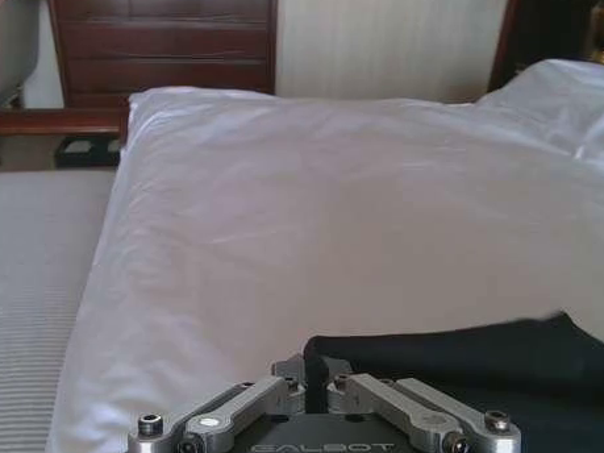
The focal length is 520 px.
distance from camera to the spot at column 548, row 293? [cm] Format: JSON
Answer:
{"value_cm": 65.6}
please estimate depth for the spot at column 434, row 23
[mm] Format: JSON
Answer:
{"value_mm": 3404}
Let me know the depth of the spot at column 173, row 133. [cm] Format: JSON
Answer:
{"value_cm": 114.2}
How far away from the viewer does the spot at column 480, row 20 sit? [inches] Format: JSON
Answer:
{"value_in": 136.1}
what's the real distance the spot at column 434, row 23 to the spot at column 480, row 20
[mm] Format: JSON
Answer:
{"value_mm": 314}
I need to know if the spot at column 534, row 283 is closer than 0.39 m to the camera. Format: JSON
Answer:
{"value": false}
